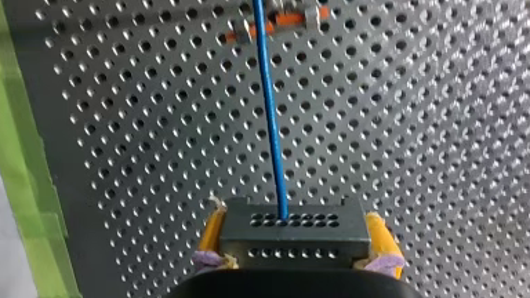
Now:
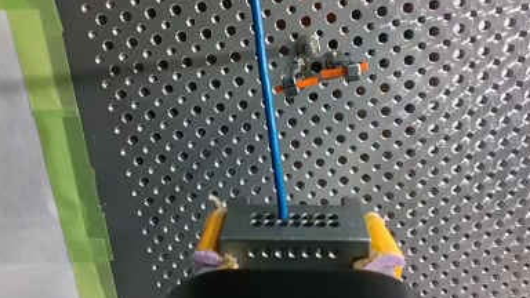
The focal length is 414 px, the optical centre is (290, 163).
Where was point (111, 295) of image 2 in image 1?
[66, 272]
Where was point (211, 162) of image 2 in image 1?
[169, 130]
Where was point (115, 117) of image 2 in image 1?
[63, 81]
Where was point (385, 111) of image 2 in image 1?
[352, 76]
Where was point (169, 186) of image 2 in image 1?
[124, 157]
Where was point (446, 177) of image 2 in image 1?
[413, 145]
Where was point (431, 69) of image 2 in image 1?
[398, 32]
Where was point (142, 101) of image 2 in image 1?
[92, 63]
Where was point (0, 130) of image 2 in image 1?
out of view
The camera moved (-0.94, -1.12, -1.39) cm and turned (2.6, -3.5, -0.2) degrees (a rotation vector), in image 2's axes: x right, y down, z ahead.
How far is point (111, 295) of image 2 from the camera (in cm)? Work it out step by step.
Same point in image 1: (66, 272)
Lens distortion: small
Corrected for the turn = (66, 272) rotated by (-2.6, 3.5, 0.2) degrees = (95, 288)
Parallax in x = 95 - 111 = -16 px
Pixels from centre = 95 - 290 = -195 px
Depth = (focal length * move right - pixels from centre * move ahead) / parallax = (414 * (-0.94) - (-195) * (-1.39)) / (-16) = (-389.16 - 271.05) / (-16) = -660.21 / (-16) = 41.3 cm
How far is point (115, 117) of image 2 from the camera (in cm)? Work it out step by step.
Same point in image 1: (63, 81)
Lens distortion: small
Corrected for the turn = (63, 81) rotated by (-2.6, 3.5, 0.2) degrees = (97, 102)
Parallax in x = 97 - 115 = -18 px
Pixels from centre = 97 - 290 = -193 px
Depth = (focal length * move right - pixels from centre * move ahead) / parallax = (414 * (-0.94) - (-193) * (-1.39)) / (-18) = (-389.16 - 268.27) / (-18) = -657.43 / (-18) = 36.5 cm
